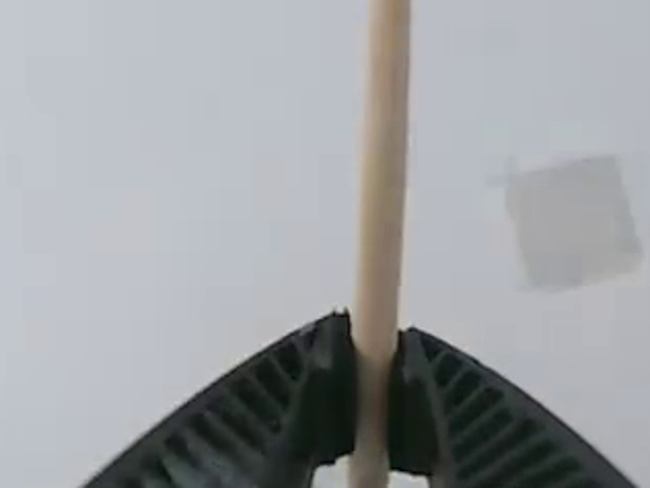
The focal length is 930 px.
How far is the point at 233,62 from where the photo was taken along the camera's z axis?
367 millimetres

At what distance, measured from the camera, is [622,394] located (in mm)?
355

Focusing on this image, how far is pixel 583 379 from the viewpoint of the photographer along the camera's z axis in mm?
357

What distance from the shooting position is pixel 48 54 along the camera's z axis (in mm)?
377

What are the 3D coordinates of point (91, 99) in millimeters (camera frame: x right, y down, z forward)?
(-92, -57, 375)

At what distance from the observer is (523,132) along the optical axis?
35.5 centimetres

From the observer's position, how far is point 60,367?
1.248 feet

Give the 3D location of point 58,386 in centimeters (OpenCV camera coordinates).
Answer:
(-10.2, 5.4, 38.1)

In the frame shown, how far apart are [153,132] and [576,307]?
17.8 centimetres

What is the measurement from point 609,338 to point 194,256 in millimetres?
163

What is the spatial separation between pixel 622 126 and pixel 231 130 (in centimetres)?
15.2

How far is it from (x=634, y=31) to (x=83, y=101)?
218 millimetres

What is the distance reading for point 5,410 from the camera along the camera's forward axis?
1.260 ft

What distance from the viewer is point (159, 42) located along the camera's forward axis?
37.0 centimetres

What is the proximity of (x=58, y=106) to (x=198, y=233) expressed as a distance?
0.248ft

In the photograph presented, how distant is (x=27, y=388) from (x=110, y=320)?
4.1 cm

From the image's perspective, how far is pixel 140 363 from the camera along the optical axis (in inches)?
14.78

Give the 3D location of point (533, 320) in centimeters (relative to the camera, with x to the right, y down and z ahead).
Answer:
(8.0, 2.9, 35.8)
